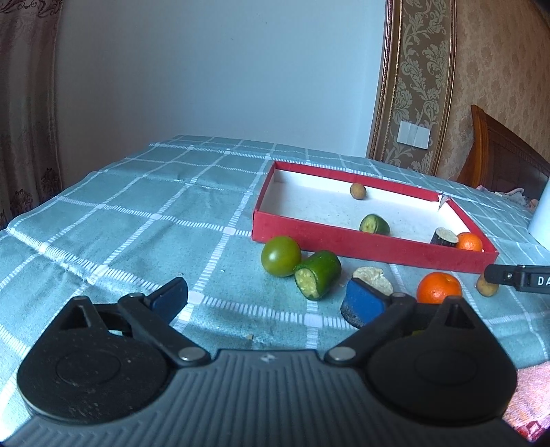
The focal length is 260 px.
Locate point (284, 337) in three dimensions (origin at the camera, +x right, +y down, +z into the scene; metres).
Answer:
(0.011, 0.080, 0.157)

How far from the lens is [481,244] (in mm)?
229

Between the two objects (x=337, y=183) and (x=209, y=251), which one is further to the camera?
(x=337, y=183)

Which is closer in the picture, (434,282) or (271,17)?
(434,282)

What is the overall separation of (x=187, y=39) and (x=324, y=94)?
0.523m

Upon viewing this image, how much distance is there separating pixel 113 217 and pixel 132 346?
9.93 inches

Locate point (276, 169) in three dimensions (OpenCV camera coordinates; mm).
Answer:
(15, -77, 401)

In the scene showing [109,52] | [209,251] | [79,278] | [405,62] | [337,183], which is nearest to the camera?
[79,278]

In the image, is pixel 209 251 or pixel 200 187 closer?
pixel 209 251

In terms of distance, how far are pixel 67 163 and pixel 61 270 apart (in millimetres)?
906

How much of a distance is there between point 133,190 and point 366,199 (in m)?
0.352

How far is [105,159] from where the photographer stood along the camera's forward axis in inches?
32.32

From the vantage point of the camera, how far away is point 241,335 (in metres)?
0.156

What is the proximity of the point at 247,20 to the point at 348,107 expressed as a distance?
48.5cm

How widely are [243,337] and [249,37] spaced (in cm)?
88.7

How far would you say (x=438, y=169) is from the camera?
1020mm

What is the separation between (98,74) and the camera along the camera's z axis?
666 mm

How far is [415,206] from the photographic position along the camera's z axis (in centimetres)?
39.0

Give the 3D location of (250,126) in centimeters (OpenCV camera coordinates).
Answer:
(-5.8, -32.1, 85.7)

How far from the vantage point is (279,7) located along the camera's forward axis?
0.663 metres

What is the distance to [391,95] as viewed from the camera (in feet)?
2.545

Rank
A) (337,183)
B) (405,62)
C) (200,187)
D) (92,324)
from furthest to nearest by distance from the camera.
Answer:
(405,62)
(337,183)
(200,187)
(92,324)

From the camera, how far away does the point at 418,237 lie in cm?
30.2
